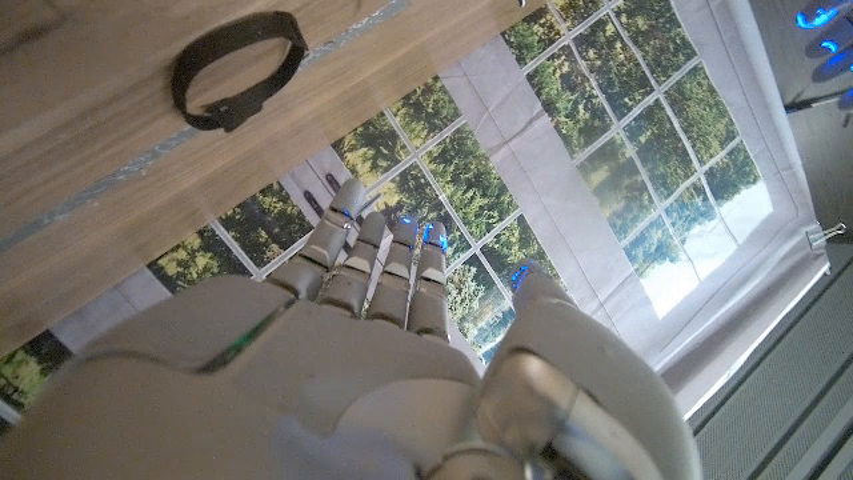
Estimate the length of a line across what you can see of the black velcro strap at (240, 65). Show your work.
Real size ~ 9.4 cm
Edge pixels: (179, 110), (297, 25)
Size in pixels = sqrt((297 - 179)**2 + (110 - 25)**2) = 145 px
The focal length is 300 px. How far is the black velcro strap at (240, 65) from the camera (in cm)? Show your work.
Distance = focal length * real size / size in pixels = 300 * 9.4 / 145 = 19.4 cm
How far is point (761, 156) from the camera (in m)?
0.693
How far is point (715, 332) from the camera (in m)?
0.700
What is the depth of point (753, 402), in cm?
115.7
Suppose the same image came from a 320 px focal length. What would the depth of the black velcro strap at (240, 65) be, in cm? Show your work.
Distance = focal length * real size / size in pixels = 320 * 9.4 / 145 = 20.7 cm
